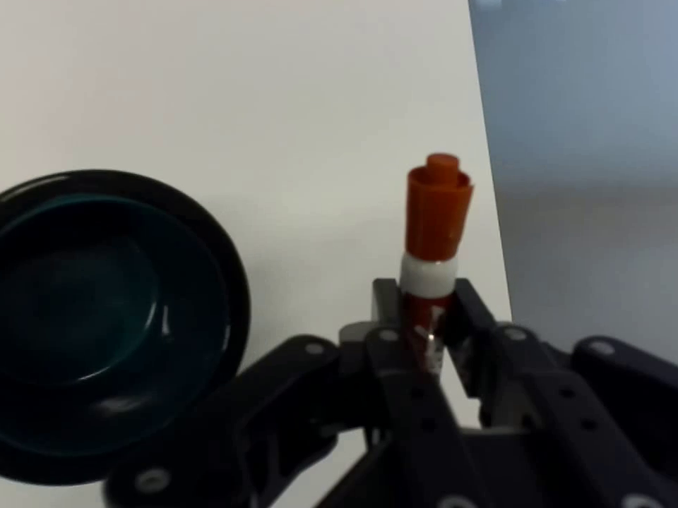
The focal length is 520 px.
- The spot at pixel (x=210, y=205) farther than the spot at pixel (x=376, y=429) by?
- 180 mm.
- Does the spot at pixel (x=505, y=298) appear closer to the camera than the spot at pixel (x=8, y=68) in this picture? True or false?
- False.
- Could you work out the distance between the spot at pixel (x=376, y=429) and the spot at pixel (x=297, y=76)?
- 256 mm.
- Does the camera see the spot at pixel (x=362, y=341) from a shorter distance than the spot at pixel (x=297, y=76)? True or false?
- True.
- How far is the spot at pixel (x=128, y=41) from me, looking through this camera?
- 255 mm.
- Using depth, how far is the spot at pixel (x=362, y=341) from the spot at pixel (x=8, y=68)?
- 207 mm.
